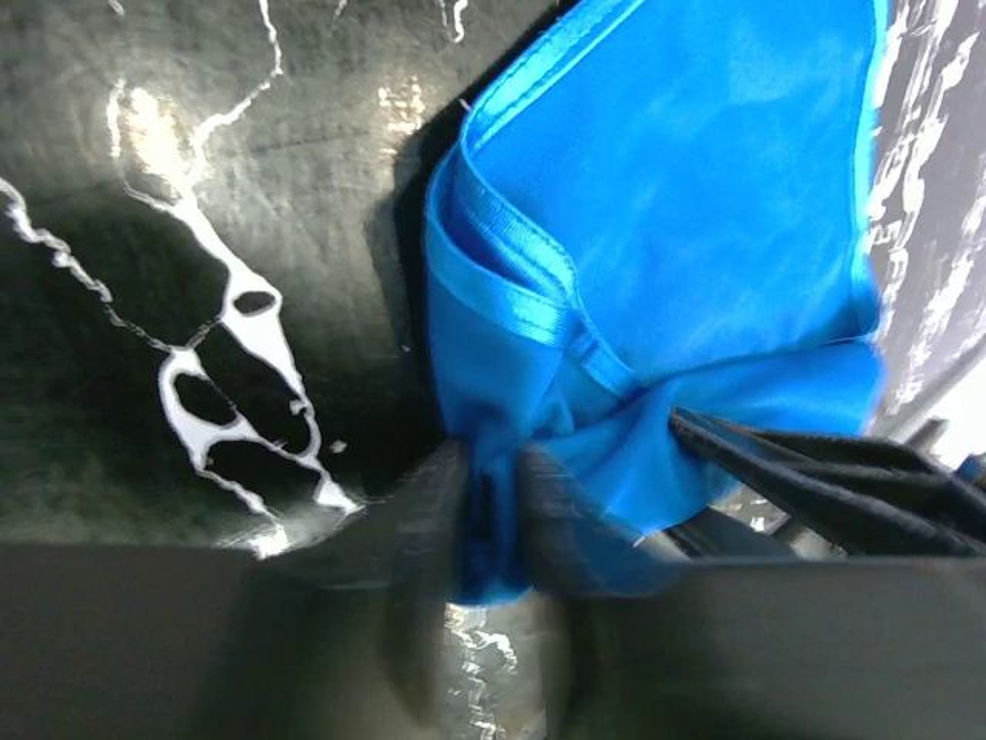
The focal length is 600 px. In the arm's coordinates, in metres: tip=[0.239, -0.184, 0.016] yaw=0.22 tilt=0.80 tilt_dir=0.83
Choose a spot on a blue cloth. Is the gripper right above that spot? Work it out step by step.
Blue cloth: at (644, 239)
Spot straight below the gripper: (468, 440)
Gap right in the picture ≈ 0.061 m
Gap up in the picture ≈ 0.044 m
Picture right, in the arm's axes = (cos(yaw), sin(yaw)) = (cos(0.22), sin(0.22)) = (0.976, 0.218)
Picture up, in the arm's axes = (-sin(yaw), cos(yaw)) = (-0.218, 0.976)
Move = gap right * picture right + gap up * picture up = 0.061 * (0.976, 0.218) + 0.044 * (-0.218, 0.976) = (0.050, 0.056) m
New position = tip + move = (0.239, -0.184) + (0.050, 0.056) = (0.289, -0.128) m
Length of the move = sqrt(0.050^2 + 0.056^2) = 0.075 m
Lined up (within 0.02 m)? 0.075 >= 0.02, so no
